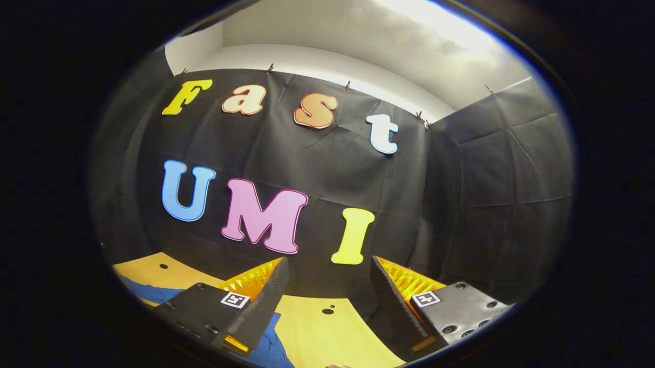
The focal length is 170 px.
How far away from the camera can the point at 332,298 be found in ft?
2.370

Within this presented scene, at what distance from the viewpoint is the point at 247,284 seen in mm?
85

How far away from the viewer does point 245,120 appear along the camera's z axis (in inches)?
27.46

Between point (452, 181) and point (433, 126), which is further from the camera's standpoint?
point (433, 126)

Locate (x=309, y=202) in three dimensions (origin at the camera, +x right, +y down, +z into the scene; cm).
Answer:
(-8.6, 7.3, 74.2)

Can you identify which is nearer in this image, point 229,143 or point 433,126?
point 229,143

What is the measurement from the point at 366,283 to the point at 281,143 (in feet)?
3.155

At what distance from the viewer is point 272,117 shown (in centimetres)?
74.0

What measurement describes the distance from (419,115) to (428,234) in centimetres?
118.4

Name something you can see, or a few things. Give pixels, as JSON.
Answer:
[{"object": "ceiling", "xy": [439, 36]}]

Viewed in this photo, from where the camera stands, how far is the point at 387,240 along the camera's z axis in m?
0.831

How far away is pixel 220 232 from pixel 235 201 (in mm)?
195

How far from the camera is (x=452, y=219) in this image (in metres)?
0.710

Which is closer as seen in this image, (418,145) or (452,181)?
(452,181)

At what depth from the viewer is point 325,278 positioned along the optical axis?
0.713 meters

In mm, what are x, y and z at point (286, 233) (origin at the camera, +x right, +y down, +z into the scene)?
(-188, 229, 690)

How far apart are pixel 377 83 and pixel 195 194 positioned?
1753mm

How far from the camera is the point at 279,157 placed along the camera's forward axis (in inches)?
28.62
